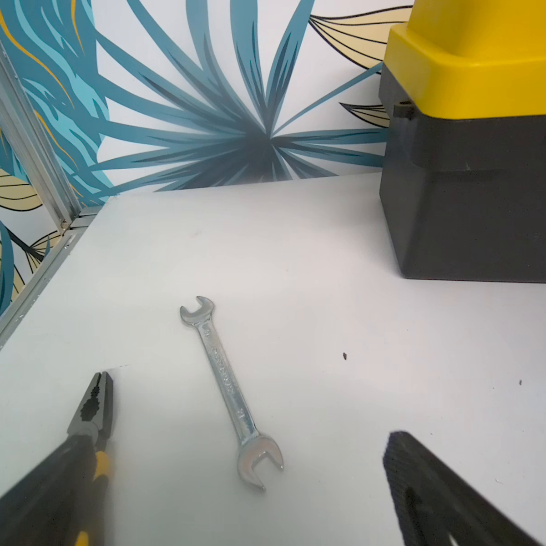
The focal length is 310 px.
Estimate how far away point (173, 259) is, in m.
0.329
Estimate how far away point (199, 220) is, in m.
0.378
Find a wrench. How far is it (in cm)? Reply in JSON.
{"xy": [258, 444], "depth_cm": 18.3}
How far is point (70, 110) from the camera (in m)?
0.396
